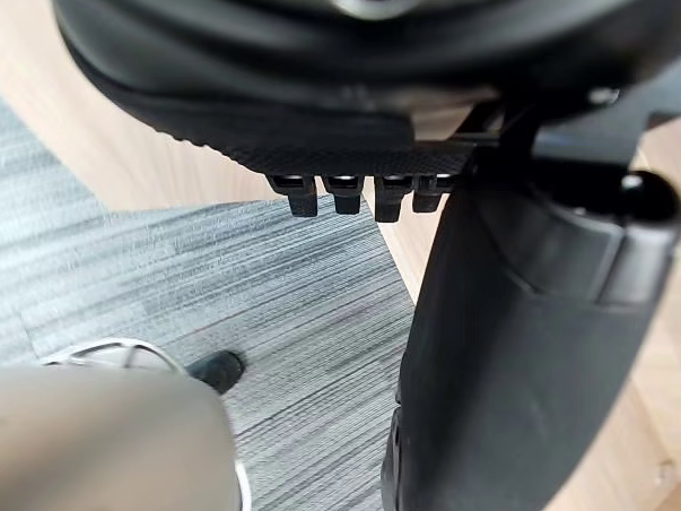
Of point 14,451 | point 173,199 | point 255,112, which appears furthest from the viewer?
point 173,199

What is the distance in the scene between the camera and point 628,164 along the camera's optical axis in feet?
0.140

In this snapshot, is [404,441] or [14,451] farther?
[14,451]

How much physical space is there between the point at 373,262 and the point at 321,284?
11.6 centimetres

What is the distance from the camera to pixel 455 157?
2.39 inches

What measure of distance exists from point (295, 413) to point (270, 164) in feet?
1.916

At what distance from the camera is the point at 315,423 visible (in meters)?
0.583

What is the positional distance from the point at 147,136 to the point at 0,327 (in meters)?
0.391

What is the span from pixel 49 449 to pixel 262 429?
1.706ft

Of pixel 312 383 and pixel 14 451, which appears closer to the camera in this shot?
pixel 14 451

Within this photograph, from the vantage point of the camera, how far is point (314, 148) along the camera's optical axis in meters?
0.063

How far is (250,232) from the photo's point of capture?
63.1 cm

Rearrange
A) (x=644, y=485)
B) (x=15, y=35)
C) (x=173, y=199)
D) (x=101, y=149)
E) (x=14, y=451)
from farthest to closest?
(x=644, y=485), (x=173, y=199), (x=101, y=149), (x=15, y=35), (x=14, y=451)

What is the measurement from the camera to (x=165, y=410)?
0.142m

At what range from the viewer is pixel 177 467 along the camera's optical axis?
129 millimetres

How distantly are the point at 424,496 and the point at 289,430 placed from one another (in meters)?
0.577

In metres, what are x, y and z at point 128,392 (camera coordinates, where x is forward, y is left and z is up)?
(0.136, 0.083, -0.054)

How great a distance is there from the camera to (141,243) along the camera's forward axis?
583 millimetres

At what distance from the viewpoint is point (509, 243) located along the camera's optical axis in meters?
0.043

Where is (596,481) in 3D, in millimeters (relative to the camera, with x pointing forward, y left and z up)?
(610, -502, -441)

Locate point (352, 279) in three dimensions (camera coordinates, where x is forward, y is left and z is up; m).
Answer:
(0.660, -0.025, -0.048)

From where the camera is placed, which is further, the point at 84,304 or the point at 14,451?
the point at 84,304

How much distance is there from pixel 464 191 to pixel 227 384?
1.859 ft
